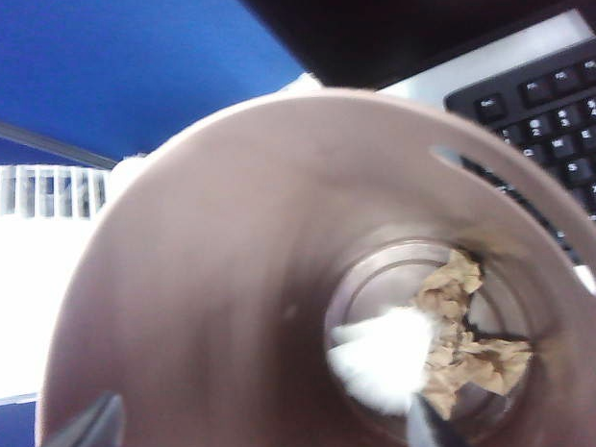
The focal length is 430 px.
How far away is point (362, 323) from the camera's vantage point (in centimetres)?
35.6

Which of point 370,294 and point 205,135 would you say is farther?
point 370,294

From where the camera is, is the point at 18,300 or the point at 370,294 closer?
the point at 18,300

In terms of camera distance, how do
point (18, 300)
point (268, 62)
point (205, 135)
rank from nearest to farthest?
point (205, 135)
point (18, 300)
point (268, 62)

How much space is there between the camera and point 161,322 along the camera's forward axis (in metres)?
0.217

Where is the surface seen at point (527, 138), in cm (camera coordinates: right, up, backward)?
(16.0, 5.9, -30.4)

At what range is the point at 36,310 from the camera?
0.256 metres

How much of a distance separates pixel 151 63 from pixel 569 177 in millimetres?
336

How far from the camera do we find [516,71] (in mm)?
318

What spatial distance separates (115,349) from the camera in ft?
0.641

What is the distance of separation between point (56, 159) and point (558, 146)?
0.480 meters

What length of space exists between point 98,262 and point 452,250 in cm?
25.0

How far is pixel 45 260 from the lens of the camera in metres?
0.263

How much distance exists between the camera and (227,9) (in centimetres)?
33.5

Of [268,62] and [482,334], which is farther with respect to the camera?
[268,62]

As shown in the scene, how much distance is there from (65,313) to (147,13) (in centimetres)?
24.9

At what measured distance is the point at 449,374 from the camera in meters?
0.326

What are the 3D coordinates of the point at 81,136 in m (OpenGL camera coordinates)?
(-0.225, 0.091, -0.460)

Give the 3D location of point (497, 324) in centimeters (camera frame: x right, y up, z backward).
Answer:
(14.7, -7.4, -32.1)

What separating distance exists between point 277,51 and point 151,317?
0.270m

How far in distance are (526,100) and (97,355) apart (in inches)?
12.21

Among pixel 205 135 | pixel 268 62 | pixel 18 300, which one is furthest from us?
pixel 268 62

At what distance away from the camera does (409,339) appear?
339 mm
